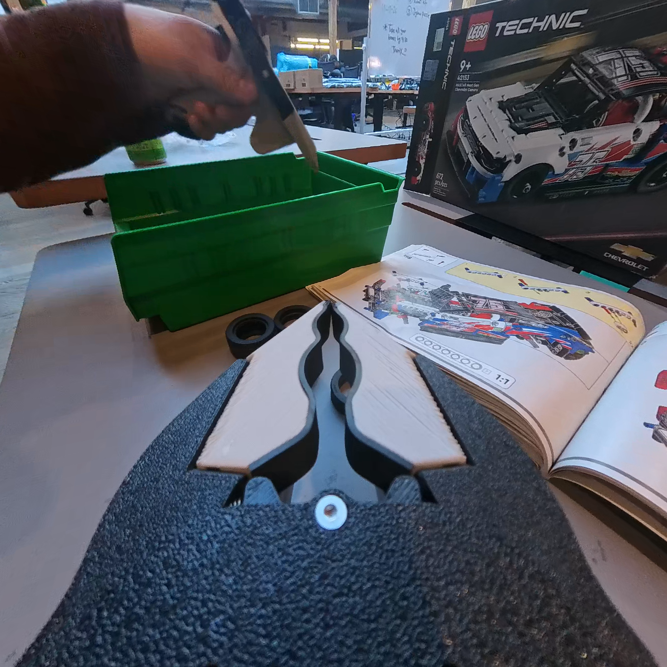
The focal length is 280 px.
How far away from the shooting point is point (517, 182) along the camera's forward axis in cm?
43.6

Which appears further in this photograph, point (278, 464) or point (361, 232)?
point (361, 232)

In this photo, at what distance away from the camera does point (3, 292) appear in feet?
5.224

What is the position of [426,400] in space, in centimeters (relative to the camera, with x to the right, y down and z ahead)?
(2.7, 1.9, 8.0)

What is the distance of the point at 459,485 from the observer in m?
0.060

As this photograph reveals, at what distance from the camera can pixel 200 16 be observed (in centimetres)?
472.6

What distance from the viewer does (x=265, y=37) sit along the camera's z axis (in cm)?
477.5

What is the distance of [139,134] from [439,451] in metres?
0.404

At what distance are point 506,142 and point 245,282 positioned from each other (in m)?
0.455

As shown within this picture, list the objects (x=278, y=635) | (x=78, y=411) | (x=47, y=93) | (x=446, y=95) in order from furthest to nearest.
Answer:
1. (x=446, y=95)
2. (x=47, y=93)
3. (x=78, y=411)
4. (x=278, y=635)

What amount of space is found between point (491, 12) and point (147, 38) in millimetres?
453

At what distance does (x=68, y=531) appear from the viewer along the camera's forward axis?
153 mm

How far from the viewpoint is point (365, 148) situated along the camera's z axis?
2.052 feet

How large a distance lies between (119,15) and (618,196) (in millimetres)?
551

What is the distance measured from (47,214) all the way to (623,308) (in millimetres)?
3843

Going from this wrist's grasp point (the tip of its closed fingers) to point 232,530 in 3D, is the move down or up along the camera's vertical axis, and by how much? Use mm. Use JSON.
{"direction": "down", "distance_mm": 48}

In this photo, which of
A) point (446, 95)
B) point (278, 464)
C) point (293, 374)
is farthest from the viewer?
point (446, 95)

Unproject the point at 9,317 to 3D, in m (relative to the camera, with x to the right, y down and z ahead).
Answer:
(-1.635, -0.080, 1.413)

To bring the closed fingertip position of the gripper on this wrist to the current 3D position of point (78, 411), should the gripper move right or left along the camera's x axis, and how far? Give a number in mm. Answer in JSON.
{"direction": "left", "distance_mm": 190}

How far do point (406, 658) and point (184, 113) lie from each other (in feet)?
1.317

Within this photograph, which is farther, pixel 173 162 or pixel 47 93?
pixel 173 162

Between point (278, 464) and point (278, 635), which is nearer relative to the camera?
point (278, 635)

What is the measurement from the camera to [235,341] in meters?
0.231

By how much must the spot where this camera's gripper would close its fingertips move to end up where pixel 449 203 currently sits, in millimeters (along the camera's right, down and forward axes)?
(229, -242, 399)

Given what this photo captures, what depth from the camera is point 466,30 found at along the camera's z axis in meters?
0.424

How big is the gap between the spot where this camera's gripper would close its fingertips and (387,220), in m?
0.225

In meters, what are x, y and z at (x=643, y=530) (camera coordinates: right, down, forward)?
(0.168, 0.107, 0.152)
